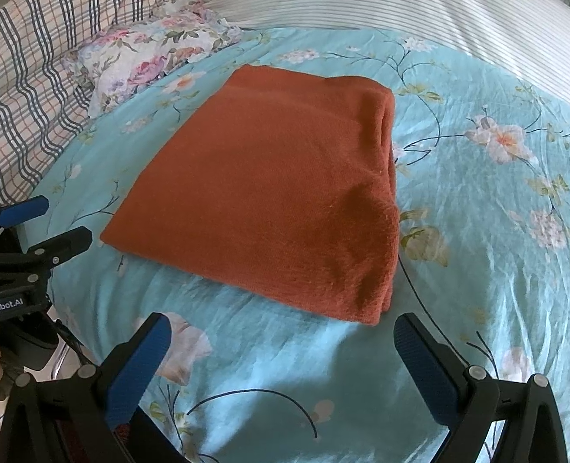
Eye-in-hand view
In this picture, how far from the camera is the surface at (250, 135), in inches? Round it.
9in
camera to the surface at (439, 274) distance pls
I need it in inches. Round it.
6in
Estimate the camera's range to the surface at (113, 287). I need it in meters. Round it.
0.20m
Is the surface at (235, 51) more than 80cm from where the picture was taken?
Nope
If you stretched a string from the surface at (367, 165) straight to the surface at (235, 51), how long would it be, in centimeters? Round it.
51cm
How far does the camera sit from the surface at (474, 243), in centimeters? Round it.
17cm
